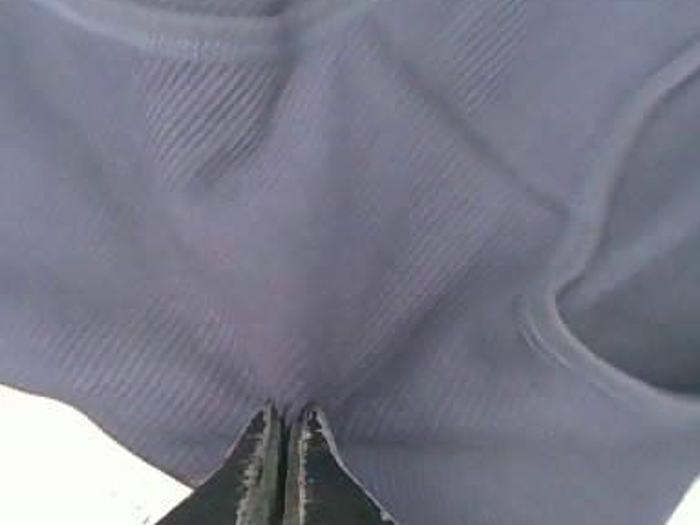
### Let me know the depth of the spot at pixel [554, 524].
174 mm.

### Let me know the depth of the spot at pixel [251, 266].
157 mm.

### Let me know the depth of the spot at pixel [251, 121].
157 mm.

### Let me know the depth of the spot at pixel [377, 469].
165 mm.

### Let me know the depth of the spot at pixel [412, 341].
166 mm.

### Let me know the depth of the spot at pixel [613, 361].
176 mm.

